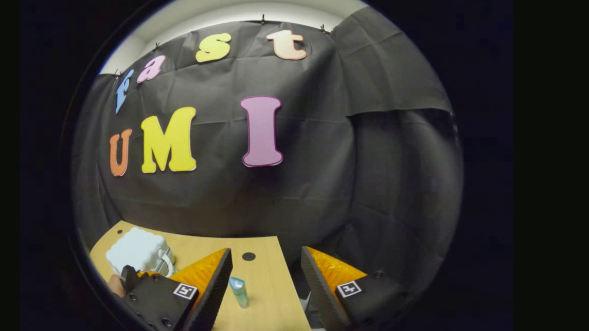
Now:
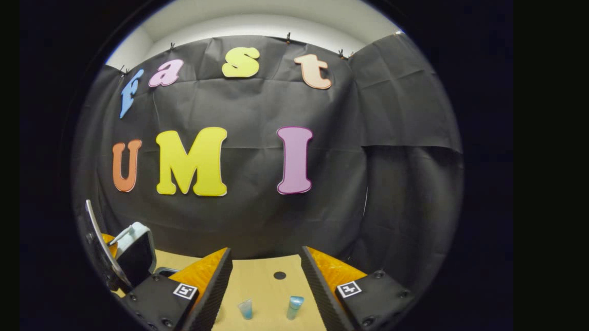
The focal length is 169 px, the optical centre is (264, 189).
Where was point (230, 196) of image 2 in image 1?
[199, 170]
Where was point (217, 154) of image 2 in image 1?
[187, 131]
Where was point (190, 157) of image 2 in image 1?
[166, 137]
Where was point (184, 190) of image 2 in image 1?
[162, 168]
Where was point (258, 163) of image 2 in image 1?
[224, 136]
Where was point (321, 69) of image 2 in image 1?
[295, 42]
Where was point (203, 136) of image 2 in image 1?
[176, 116]
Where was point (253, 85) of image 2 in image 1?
[223, 65]
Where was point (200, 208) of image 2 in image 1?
[175, 183]
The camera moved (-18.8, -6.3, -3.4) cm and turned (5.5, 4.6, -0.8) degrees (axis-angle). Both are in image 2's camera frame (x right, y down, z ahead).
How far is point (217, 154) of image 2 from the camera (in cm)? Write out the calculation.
In image 1: (187, 131)
Lens distortion: too large to triangulate
Estimated depth ≈ 68.6 cm
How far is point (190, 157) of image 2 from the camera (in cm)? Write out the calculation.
In image 1: (166, 137)
Lens distortion: too large to triangulate
Estimated depth ≈ 67.5 cm
